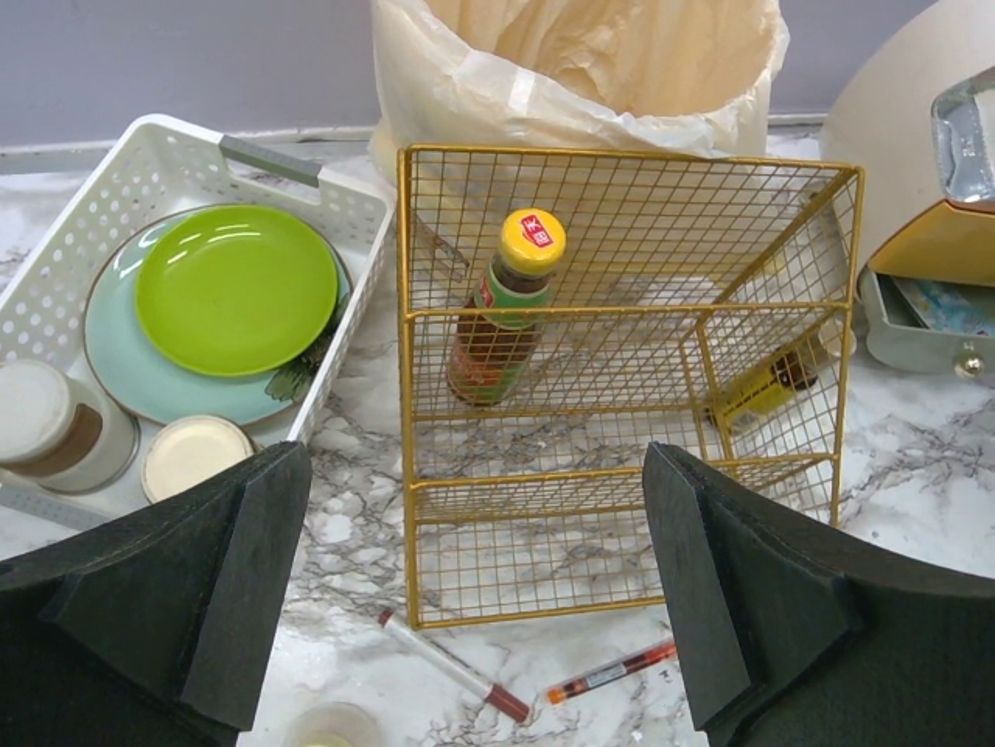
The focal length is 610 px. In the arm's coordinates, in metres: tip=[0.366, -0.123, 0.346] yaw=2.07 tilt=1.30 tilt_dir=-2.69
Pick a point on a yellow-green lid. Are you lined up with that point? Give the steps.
Yellow-green lid: at (534, 237)
Going straight down, the gripper lands at: (420, 589)
Error right in the picture ≈ 0.039 m
Error up in the picture ≈ 0.143 m
Picture right, in the arm's axes = (cos(yaw), sin(yaw)) = (cos(2.07), sin(2.07)) = (-0.479, 0.878)
Picture up, in the arm's axes = (-sin(yaw), cos(yaw)) = (-0.878, -0.479)
Move = error right * picture right + error up * picture up = 0.039 * (-0.479, 0.878) + 0.143 * (-0.878, -0.479) = (-0.144, -0.034) m
Goal = tip + move = (0.366, -0.123) + (-0.144, -0.034) = (0.222, -0.157) m
Distance to move = sqrt((-0.144)^2 + (-0.034)^2) = 0.148 m
Lined up (within 0.02 m)? 0.148 >= 0.02, so no
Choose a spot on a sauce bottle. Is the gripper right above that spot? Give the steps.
Sauce bottle: at (492, 346)
Going straight down, the gripper lands at: (420, 589)
Error right in the picture ≈ 0.027 m
Error up in the picture ≈ 0.113 m
Picture right, in the arm's axes = (cos(yaw), sin(yaw)) = (cos(2.07), sin(2.07)) = (-0.479, 0.878)
Picture up, in the arm's axes = (-sin(yaw), cos(yaw)) = (-0.878, -0.479)
Move = error right * picture right + error up * picture up = 0.027 * (-0.479, 0.878) + 0.113 * (-0.878, -0.479) = (-0.112, -0.030) m
Goal = tip + move = (0.366, -0.123) + (-0.112, -0.030) = (0.254, -0.153) m
Distance to move = sqrt((-0.112)^2 + (-0.030)^2) = 0.116 m
Lined up (within 0.02 m)? 0.116 >= 0.02, so no
